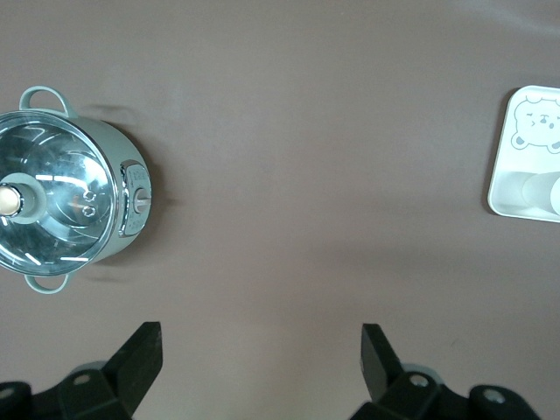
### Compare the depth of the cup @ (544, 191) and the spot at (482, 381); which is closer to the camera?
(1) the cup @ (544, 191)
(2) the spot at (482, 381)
1

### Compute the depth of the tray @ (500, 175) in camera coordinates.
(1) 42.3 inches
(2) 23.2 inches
2

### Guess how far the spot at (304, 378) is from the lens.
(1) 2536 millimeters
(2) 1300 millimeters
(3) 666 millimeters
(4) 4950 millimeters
3

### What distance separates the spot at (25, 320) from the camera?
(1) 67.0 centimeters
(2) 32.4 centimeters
1

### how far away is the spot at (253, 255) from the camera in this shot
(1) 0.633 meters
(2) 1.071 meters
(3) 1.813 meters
1

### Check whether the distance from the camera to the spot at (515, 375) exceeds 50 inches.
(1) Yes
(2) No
2

